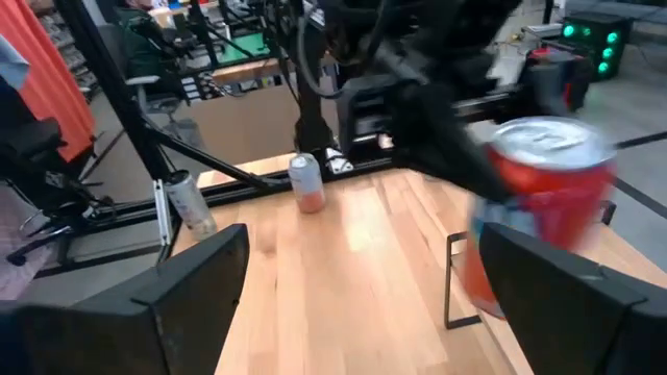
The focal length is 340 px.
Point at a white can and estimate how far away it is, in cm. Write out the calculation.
Pixel: (186, 197)
Opposite edges: (178, 212), (202, 198)
Apparent size = sqrt((202 - 178)^2 + (212 - 198)^2) = 28 px
True size: about 5.5 cm
Distance from the camera = focal length * true size / apparent size = 340 * 5.5 / 28 = 66.8 cm
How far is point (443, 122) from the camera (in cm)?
19.1
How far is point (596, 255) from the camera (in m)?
0.379
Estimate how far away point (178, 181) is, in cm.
66.9
